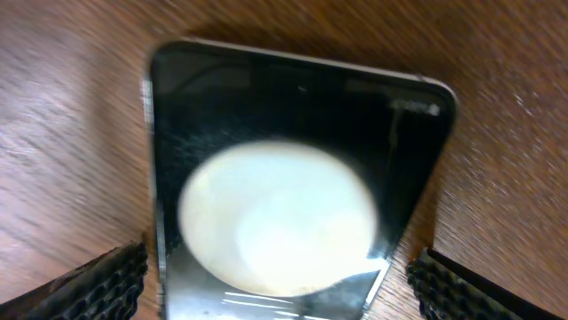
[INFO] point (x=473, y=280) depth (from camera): 7.1 centimeters.
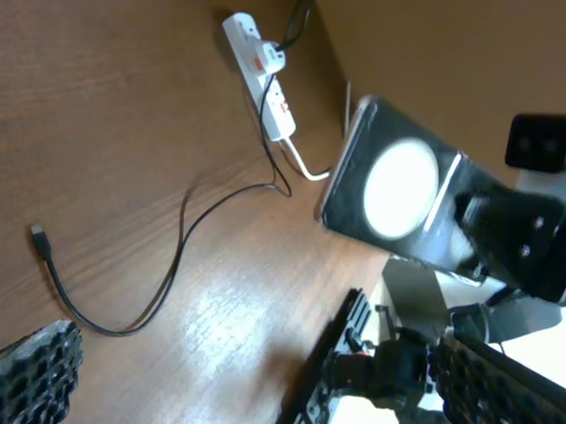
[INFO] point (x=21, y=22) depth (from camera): 35.1 centimeters.
